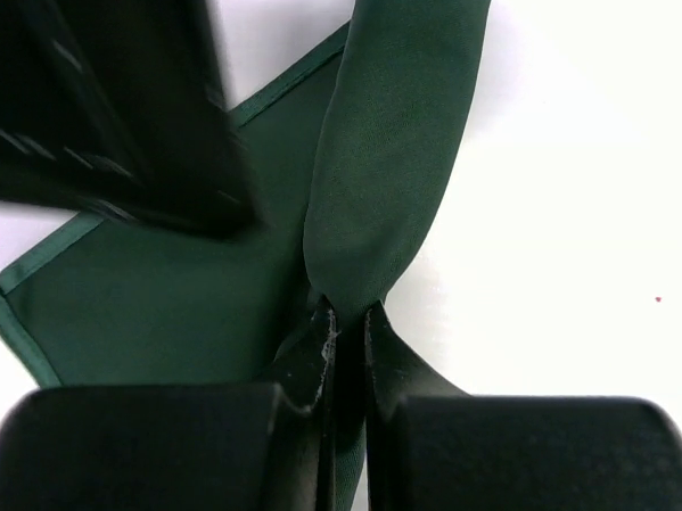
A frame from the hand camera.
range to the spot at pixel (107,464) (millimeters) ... 32
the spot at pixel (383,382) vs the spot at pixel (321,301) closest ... spot at pixel (383,382)
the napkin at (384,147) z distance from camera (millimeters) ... 142
